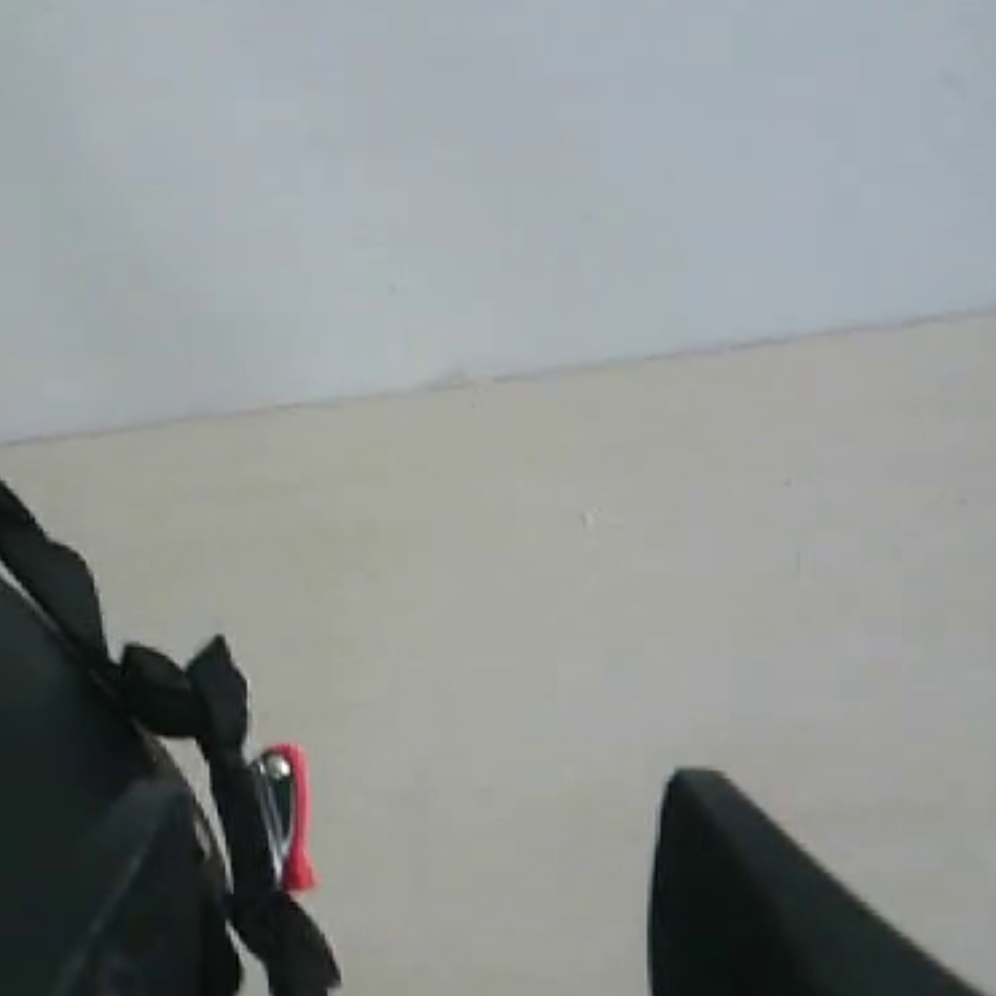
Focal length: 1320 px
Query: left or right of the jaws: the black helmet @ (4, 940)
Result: left
